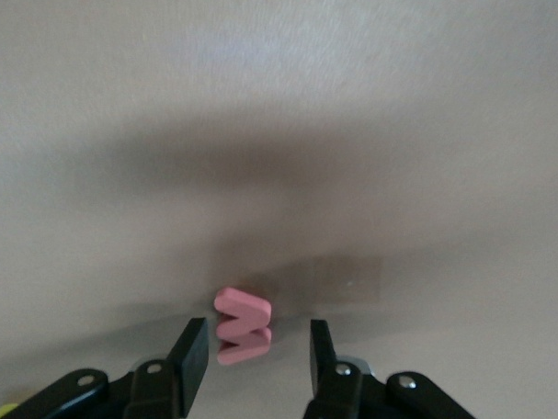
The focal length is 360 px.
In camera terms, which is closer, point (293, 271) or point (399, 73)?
point (399, 73)

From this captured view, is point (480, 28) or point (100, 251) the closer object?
point (480, 28)

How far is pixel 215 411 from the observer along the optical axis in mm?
178

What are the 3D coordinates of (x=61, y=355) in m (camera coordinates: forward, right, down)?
(0.169, -0.104, 0.069)

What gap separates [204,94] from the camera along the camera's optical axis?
135mm

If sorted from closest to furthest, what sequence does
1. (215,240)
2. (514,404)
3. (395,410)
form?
(395,410), (215,240), (514,404)

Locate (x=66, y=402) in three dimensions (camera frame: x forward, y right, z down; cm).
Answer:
(9.9, -5.9, 5.4)

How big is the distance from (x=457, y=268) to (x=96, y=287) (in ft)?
0.525

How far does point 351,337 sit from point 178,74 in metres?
0.135

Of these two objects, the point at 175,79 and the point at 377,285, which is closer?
the point at 175,79

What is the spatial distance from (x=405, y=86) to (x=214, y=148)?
0.077 m

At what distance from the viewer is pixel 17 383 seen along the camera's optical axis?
0.570 ft

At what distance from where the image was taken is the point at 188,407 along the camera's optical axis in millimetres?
127

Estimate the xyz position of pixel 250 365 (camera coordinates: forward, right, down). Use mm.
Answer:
(170, -14, 75)

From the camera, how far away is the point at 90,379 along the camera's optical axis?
109mm

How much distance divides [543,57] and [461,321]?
0.114 metres

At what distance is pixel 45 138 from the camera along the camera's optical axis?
0.140m

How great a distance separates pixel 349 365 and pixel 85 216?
0.392 ft

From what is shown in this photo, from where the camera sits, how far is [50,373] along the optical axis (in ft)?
0.565

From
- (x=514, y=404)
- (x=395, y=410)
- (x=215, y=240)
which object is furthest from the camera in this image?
(x=514, y=404)

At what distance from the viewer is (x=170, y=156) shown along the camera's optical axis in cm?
14.2

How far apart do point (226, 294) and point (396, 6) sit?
5.13 inches

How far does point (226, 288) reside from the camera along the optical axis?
15.7 centimetres
